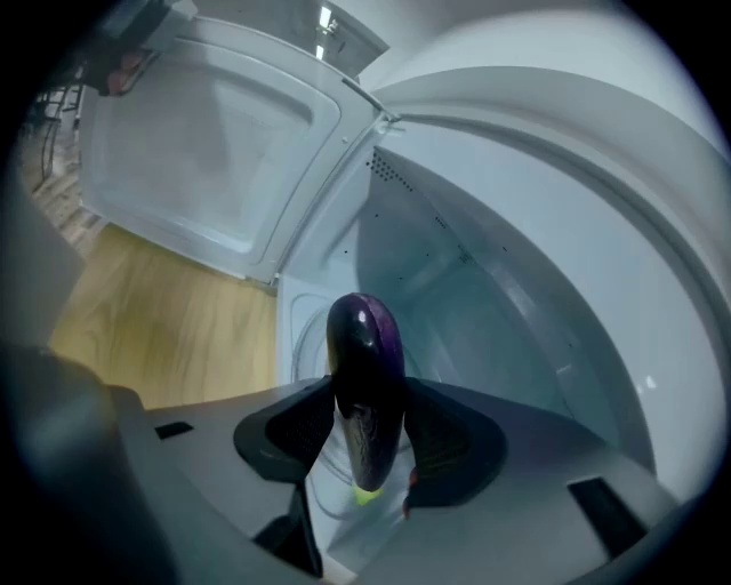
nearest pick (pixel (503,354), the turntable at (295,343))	The turntable at (295,343)
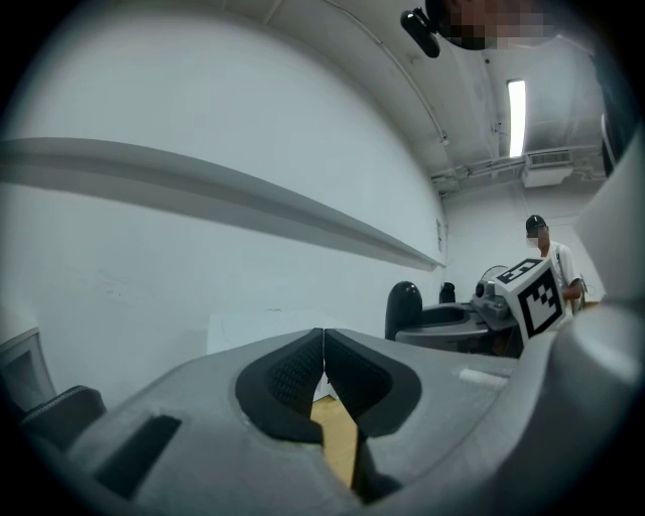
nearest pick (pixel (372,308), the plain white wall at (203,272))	The plain white wall at (203,272)
